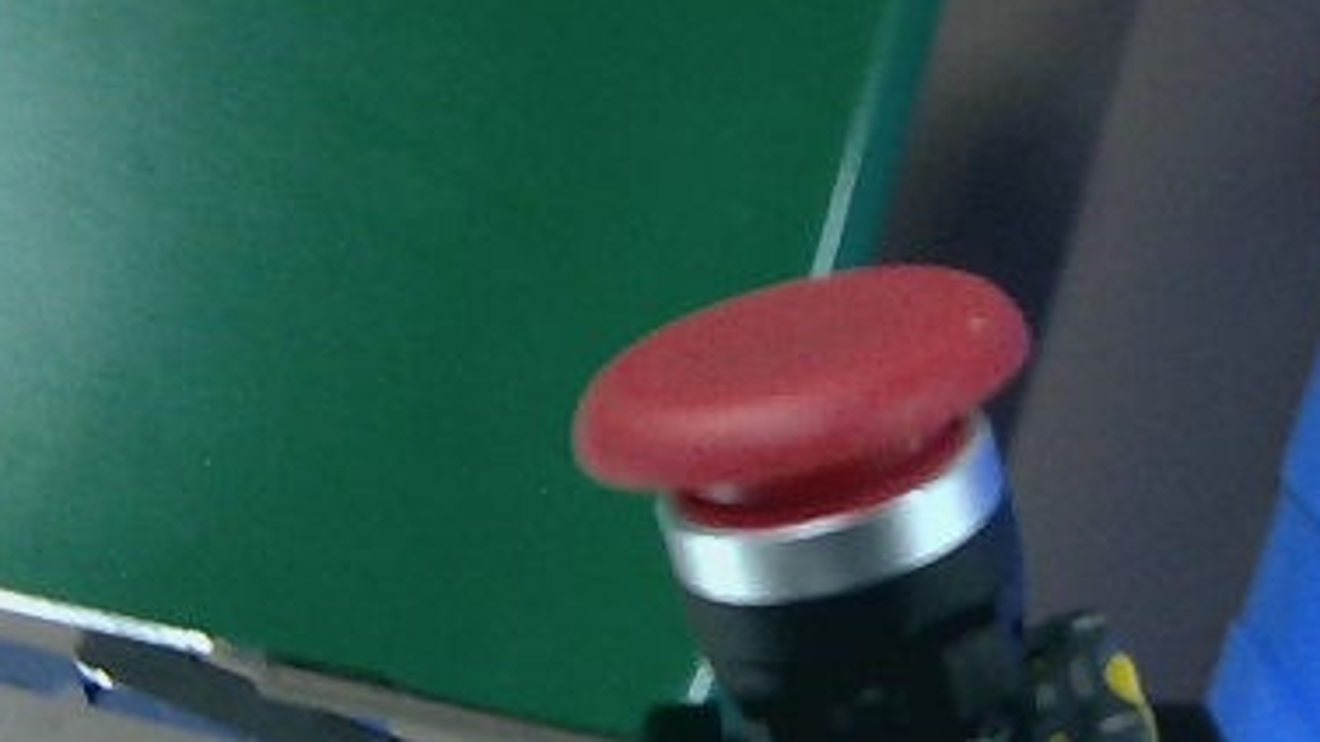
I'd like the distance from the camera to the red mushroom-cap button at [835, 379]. about 0.135 meters
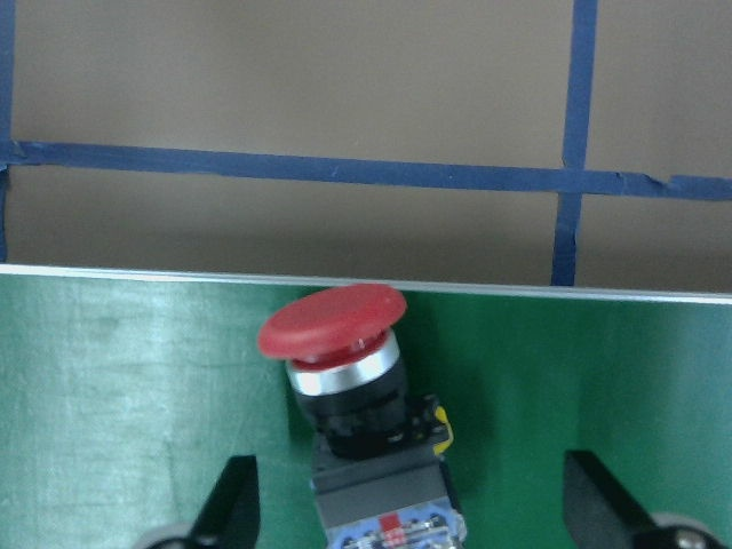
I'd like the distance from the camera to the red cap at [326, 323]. about 0.133 meters
